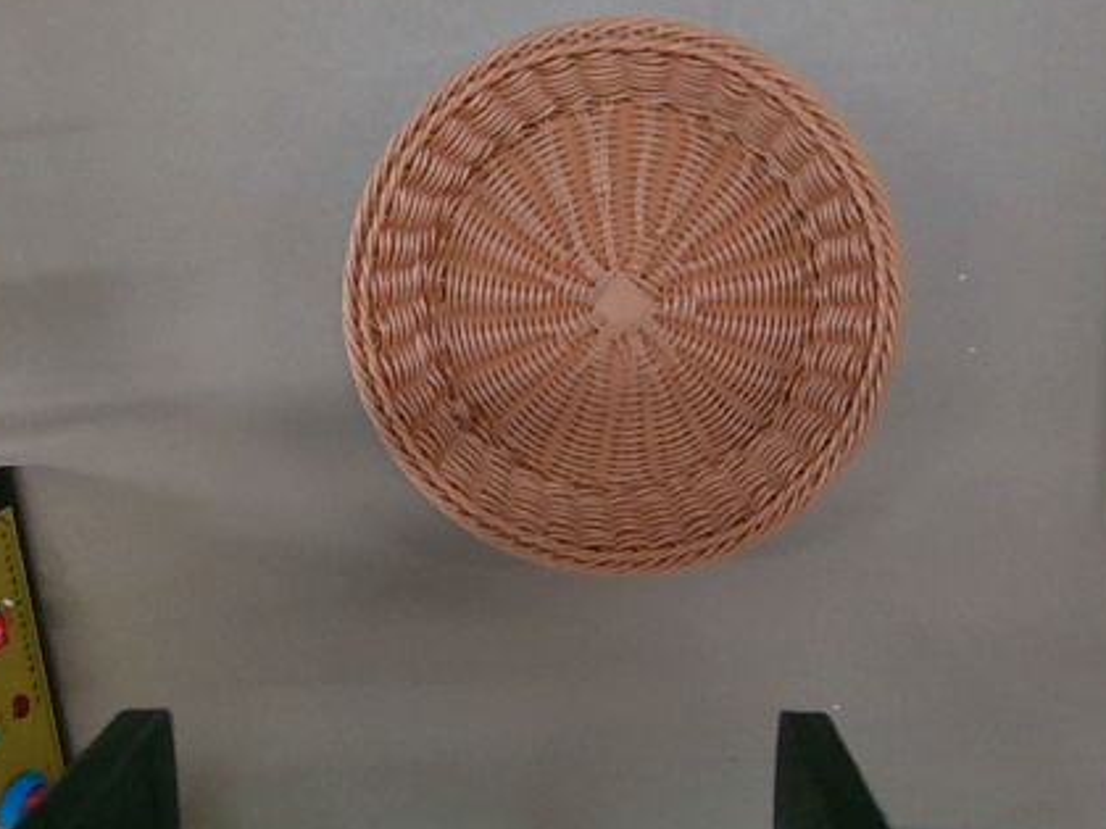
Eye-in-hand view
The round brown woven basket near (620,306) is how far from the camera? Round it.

The depth is 58 centimeters.

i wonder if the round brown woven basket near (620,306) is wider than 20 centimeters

Yes.

